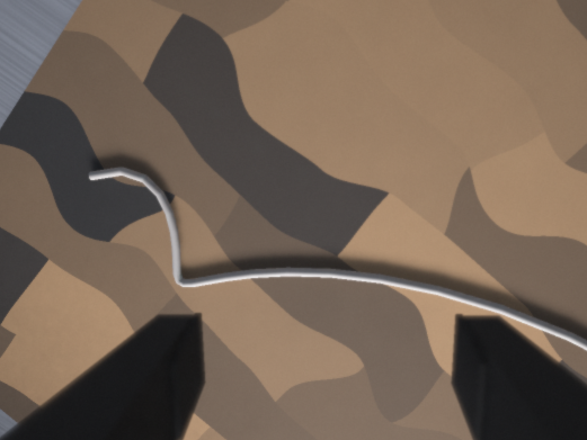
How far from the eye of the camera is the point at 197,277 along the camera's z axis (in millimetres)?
237

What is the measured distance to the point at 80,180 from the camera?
0.235 meters

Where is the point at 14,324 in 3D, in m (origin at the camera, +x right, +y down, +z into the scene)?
(-0.127, 0.048, 0.264)

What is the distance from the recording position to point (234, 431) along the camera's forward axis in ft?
0.843

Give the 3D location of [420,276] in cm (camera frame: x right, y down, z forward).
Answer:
(5.0, 2.2, 21.6)

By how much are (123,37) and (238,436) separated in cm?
17.6

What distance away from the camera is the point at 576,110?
0.186 metres

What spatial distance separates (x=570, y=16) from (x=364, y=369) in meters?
0.154

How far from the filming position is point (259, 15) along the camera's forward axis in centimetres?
19.9

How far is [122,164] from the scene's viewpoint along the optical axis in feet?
0.750

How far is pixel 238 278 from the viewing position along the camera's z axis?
0.229m

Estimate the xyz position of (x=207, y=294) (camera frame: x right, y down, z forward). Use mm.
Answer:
(-36, 31, 238)

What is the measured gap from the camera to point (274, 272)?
0.739 ft

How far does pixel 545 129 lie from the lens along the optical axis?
0.190m
